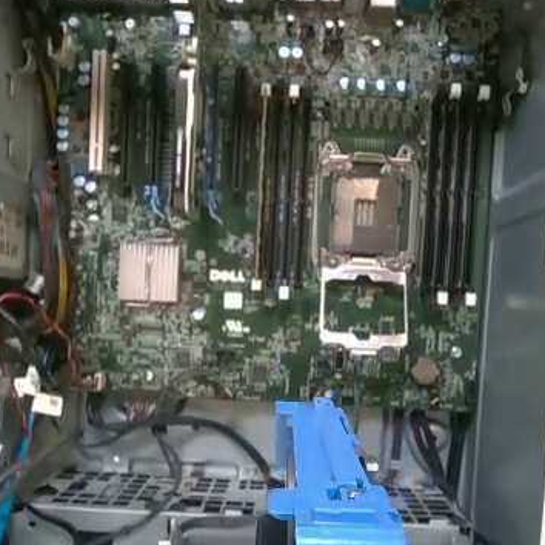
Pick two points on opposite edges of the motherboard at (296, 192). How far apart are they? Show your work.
True size ~ 31.4 cm
Edges: (65, 179), (487, 203)
Size in pixels = sqrt((487 - 65)**2 + (203 - 179)**2) = 423 px
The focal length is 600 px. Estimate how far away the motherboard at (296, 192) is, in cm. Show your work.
Distance = focal length * true size / size in pixels = 600 * 31.4 / 423 = 44.5 cm
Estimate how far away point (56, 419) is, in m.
0.43
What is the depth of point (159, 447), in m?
0.47
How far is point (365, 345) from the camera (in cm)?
42.4
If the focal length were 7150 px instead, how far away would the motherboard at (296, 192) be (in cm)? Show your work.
Distance = focal length * true size / size in pixels = 7150 * 31.4 / 423 = 530.8 cm
